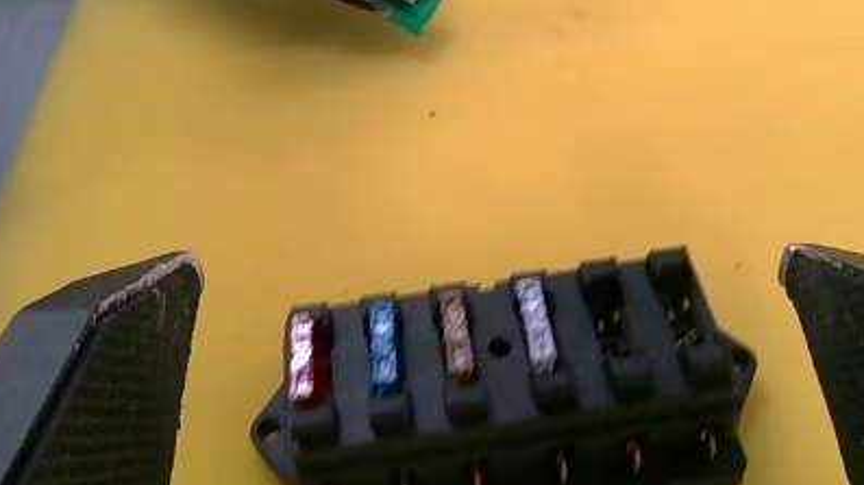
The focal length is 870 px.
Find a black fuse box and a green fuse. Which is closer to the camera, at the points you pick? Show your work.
Black fuse box: at (623, 418), depth ≈ 16.5 cm
Green fuse: at (410, 16), depth ≈ 27.6 cm
Comparison: 16.5 < 27.6
Closer to the camera: black fuse box
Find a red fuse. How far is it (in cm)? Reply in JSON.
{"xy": [310, 353], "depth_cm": 17.4}
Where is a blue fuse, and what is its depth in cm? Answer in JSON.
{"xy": [381, 316], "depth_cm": 17.8}
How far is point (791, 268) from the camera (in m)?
0.101
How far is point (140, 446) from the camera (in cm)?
8.1
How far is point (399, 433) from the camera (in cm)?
16.5
